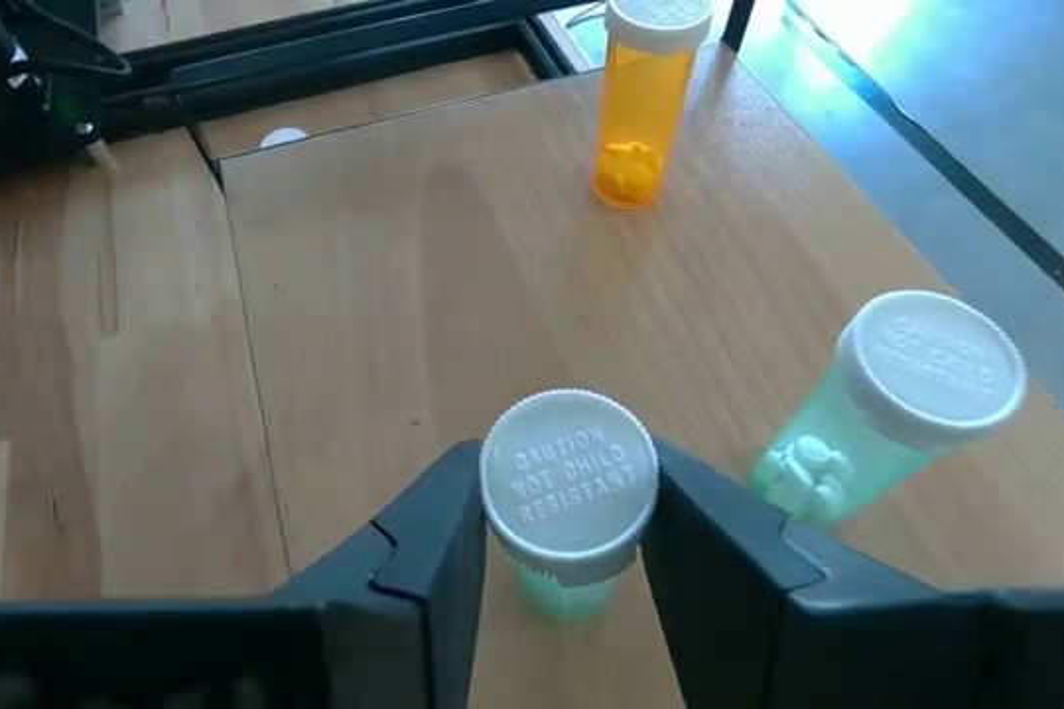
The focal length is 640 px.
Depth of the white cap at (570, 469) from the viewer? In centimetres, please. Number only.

8.9

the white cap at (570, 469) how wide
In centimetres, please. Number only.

2.5

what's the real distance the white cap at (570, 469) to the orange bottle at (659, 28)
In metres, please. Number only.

0.116

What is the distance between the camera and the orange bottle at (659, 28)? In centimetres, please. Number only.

15.1

